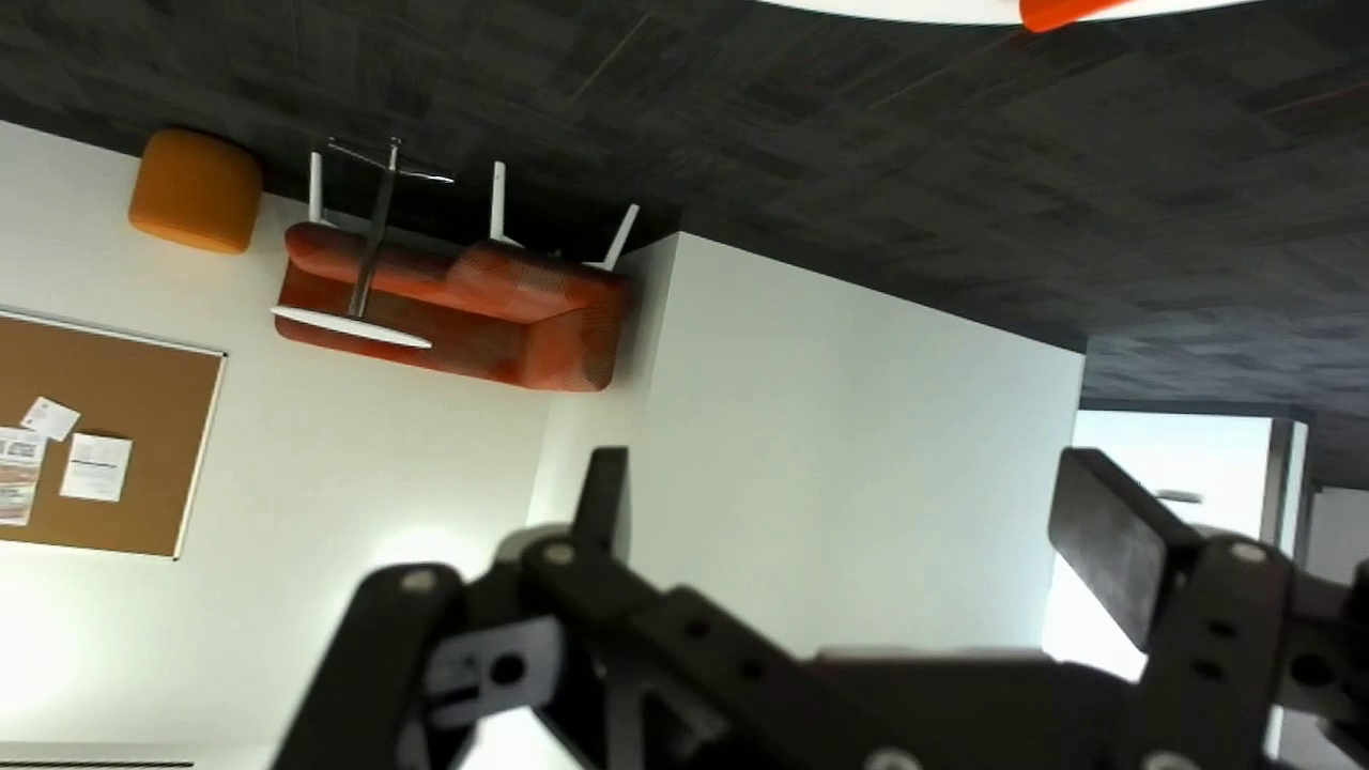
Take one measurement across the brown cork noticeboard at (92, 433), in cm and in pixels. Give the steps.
Actual span ≈ 139.5 cm
Endpoints: (71, 547), (113, 331)
Span in the image = √((113 - 71)² + (547 - 331)²) = 220 px
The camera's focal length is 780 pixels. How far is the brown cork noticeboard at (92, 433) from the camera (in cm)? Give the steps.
Distance from the camera = focal length · actual span / span in the image = 780 · 139.5 / 220 = 494.6 cm
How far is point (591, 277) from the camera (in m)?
4.87
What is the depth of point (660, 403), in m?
4.45
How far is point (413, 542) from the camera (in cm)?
566.0
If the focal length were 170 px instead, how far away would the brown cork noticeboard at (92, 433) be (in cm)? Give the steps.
Distance from the camera = focal length · actual span / span in the image = 170 · 139.5 / 220 = 107.8 cm
